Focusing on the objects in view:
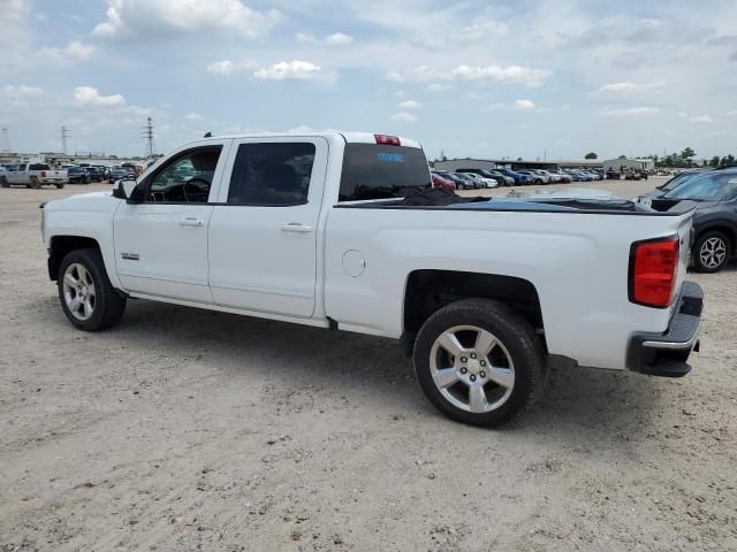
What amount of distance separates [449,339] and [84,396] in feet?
8.62

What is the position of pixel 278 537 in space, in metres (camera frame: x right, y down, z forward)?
(-0.41, 1.18, 2.77)

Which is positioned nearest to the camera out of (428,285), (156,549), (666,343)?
(156,549)

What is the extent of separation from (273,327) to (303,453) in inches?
110

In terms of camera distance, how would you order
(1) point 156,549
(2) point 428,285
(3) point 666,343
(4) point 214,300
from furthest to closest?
1. (4) point 214,300
2. (2) point 428,285
3. (3) point 666,343
4. (1) point 156,549

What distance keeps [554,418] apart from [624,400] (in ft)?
2.14

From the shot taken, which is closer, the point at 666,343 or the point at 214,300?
the point at 666,343

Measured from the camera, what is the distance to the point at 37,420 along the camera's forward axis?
3.98 meters

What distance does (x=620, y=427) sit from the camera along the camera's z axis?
12.9 feet

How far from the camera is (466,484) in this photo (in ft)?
10.6

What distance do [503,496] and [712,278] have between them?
751 cm

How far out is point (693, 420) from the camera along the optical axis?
4.02 meters

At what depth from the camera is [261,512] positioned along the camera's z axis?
2.96 meters

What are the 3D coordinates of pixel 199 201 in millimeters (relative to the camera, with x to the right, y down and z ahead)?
(-1411, -621, 5152)

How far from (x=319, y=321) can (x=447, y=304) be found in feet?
3.06

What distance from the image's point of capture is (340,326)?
4.41 m

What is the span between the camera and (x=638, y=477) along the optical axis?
3.29m

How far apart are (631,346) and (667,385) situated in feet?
5.32

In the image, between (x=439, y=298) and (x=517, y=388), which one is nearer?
(x=517, y=388)

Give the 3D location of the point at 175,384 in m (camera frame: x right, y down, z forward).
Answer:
(-1.45, 0.82, 4.64)

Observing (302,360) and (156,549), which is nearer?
(156,549)

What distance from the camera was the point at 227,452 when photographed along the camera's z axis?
11.7ft

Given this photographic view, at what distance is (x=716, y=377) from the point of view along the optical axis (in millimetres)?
4805
